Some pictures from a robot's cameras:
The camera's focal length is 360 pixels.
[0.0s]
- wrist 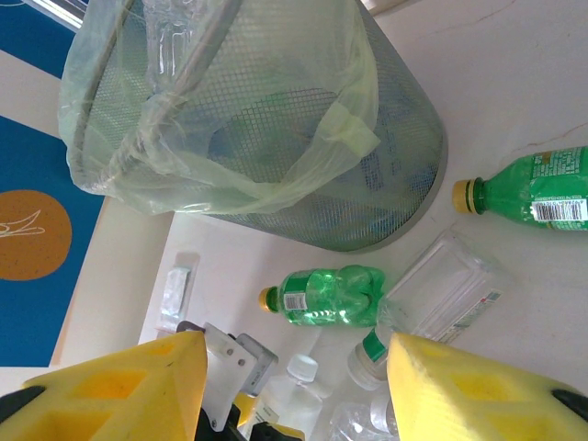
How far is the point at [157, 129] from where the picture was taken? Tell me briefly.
Estimated at 176 mm.
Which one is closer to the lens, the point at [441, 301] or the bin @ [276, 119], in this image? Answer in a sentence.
The bin @ [276, 119] is closer.
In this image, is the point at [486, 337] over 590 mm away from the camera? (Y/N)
N
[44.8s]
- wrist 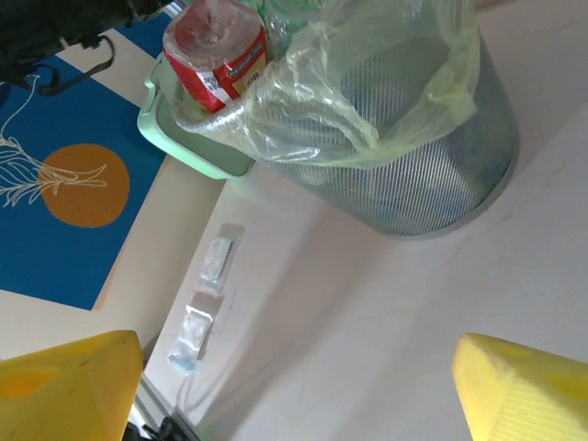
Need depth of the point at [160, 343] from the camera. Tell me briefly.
Somewhere near 730 mm.
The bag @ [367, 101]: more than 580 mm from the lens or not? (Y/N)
N
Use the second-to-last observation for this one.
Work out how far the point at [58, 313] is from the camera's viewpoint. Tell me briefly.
673 mm or so.
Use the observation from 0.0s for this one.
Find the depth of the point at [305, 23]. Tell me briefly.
187 mm, roughly.
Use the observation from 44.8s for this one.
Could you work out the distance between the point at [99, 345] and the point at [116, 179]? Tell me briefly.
Approximately 720 mm.
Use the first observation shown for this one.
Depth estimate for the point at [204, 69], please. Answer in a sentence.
I'd say 172 mm.
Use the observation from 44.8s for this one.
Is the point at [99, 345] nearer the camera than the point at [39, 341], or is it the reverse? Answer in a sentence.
The point at [99, 345] sits closer.
